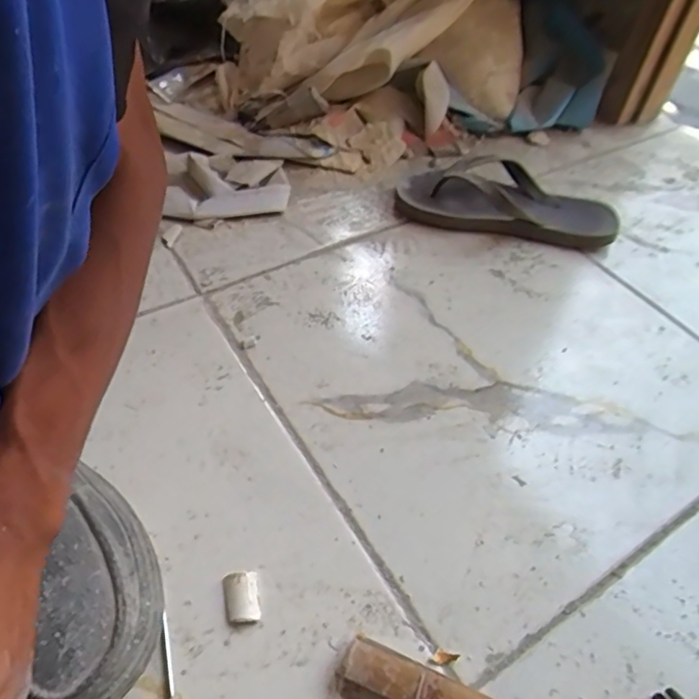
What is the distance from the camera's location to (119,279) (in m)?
0.320

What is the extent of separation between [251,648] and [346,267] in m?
0.370

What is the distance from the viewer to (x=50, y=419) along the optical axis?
0.293 m

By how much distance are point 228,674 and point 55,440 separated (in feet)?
0.567

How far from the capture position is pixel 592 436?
45.2 centimetres

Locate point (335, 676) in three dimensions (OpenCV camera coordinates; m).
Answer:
(-0.009, 0.198, 0.329)

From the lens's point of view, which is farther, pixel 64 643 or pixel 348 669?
pixel 348 669

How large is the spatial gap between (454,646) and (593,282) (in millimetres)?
395

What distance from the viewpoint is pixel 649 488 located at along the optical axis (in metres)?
0.422

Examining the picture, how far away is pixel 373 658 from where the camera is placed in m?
0.323

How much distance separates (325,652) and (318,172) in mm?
536

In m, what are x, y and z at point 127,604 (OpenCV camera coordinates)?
(-0.126, 0.146, 0.310)

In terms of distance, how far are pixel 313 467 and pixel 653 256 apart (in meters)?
0.456

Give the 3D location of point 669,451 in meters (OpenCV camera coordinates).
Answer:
(0.262, 0.084, 0.445)

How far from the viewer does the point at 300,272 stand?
1.880 ft

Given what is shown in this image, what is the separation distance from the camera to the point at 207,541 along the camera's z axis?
0.378 meters

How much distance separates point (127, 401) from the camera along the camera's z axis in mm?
452

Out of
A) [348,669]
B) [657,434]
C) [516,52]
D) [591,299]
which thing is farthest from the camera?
[516,52]

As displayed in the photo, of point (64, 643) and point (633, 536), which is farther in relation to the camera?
point (633, 536)

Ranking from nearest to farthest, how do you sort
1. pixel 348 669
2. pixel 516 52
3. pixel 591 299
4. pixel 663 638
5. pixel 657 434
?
pixel 348 669 < pixel 663 638 < pixel 657 434 < pixel 591 299 < pixel 516 52

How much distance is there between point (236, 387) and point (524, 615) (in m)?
0.280

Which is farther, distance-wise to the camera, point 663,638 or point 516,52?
point 516,52

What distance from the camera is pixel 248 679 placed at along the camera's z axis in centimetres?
32.6
